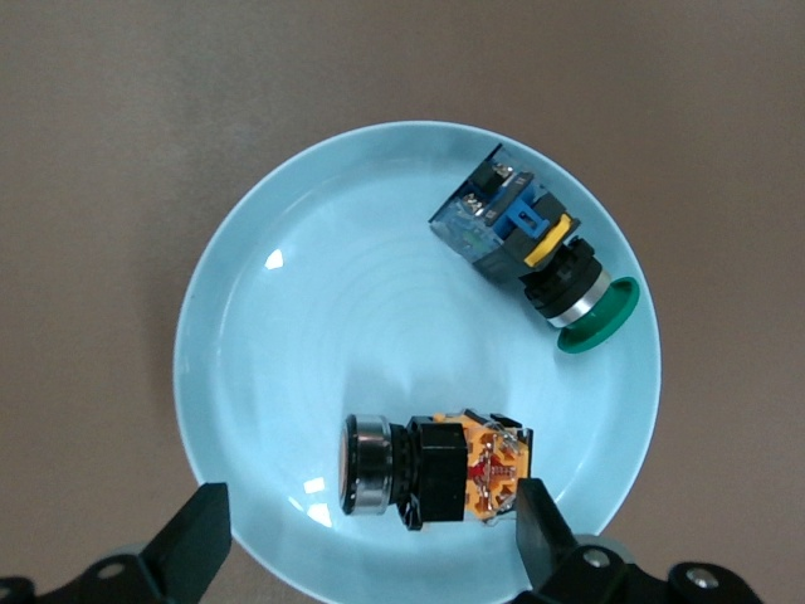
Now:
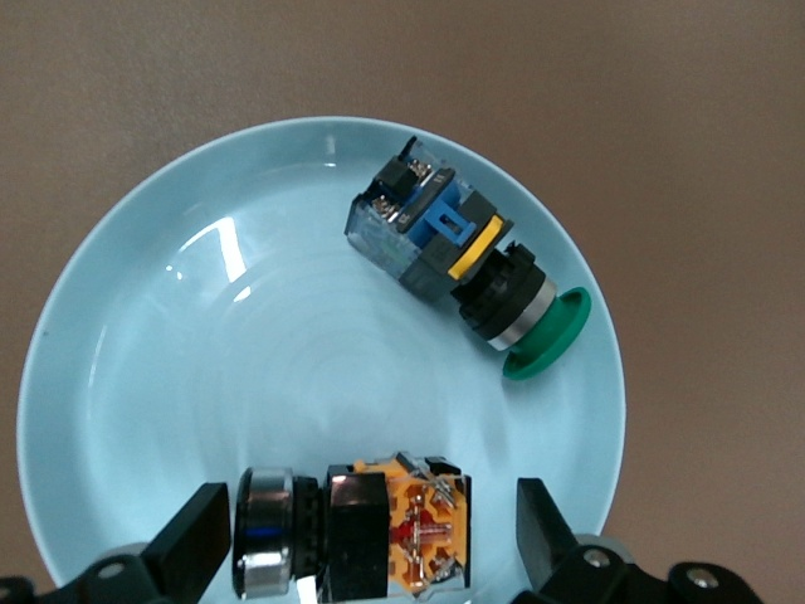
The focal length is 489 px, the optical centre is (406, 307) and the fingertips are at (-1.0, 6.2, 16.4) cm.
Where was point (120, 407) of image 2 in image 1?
[241, 359]
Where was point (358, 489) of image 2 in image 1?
[441, 436]
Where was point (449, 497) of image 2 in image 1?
[514, 445]
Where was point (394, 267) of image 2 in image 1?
[471, 252]
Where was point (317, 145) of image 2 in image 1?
[408, 145]
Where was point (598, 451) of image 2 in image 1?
[633, 416]
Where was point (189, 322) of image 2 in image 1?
[297, 292]
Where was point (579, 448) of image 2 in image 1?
[618, 414]
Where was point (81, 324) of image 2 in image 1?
[215, 290]
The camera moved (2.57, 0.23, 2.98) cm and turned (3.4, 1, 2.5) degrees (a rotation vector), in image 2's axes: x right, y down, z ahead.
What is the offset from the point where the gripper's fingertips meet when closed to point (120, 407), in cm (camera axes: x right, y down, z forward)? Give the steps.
Match in image 1: (241, 359)
Lens distortion: small
With the camera's turn undone = (241, 359) rotated by (-3.4, -1, -2.5) degrees = (233, 396)
Disparity in x = 233 − 120 = 113 px
Pixels from centre = 233 − 406 = -173 px
Depth = (focal length × move right − pixels from centre × move ahead) / disparity = (489 × 2.57 − (-173) × 2.98) / 113 = (1256.73 − (-515.54)) / 113 = 1772.27 / 113 = 15.7 cm
Right of the camera ≈ -9.3 cm
Down from the camera ≈ 3.3 cm
From the fingertips = (right, down, depth) − fingertips = (-9.3, 3.3, 15.7) − (-1.0, 6.2, 16.4) = (-8.3, -2.9, -0.7) cm
Between the fingers? no
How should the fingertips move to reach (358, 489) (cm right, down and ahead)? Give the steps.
Match in image 1: (441, 436)
Lens distortion: small
With the camera's turn undone = (441, 436) rotated by (-3.4, -1, -2.5) degrees = (439, 466)
Disparity in x = 439 − 358 = 81 px
Pixels from centre = 439 − 406 = 33 px
Depth = (focal length × move right − pixels from centre × move ahead) / disparity = (489 × 2.57 − 33 × 2.98) / 81 = (1256.73 − 98.34) / 81 = 1158.39 / 81 = 14.3 cm
Right of the camera = (x − centre x) × depth / focal length = (358 − 406) × 14.3 / 489 = -1.4 cm
Down from the camera = (y − centre y) × depth / focal length = (489 − 307) × 14.3 / 489 = 5.3 cm
From the fingertips = (right, down, depth) − fingertips = (-1.4, 5.3, 14.3) − (-1.0, 6.2, 16.4) = (-0.4, -0.9, -2.1) cm
Between the fingers? maybe
